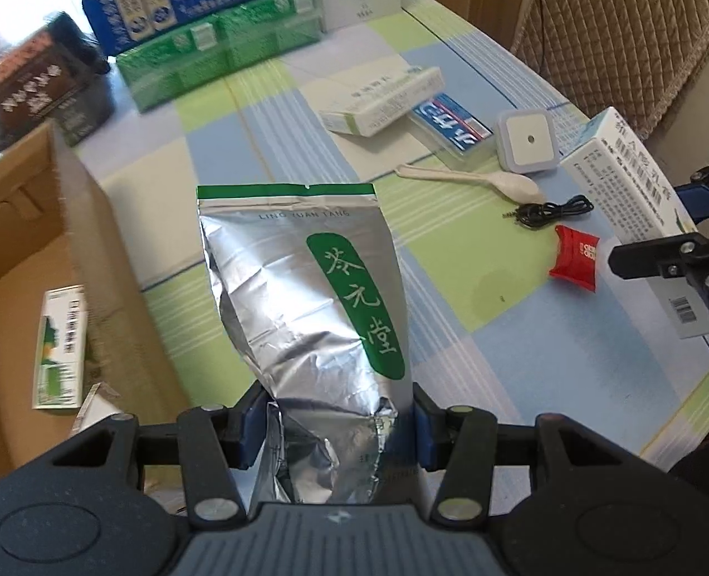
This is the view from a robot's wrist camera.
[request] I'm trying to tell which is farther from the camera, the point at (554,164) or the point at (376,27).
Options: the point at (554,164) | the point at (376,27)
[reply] the point at (376,27)
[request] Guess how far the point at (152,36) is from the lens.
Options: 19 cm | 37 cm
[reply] 37 cm
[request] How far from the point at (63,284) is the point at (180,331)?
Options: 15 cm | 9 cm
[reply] 15 cm
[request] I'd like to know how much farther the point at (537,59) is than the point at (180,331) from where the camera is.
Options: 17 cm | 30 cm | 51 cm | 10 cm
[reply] 51 cm
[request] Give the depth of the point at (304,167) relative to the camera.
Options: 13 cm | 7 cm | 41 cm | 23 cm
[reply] 41 cm
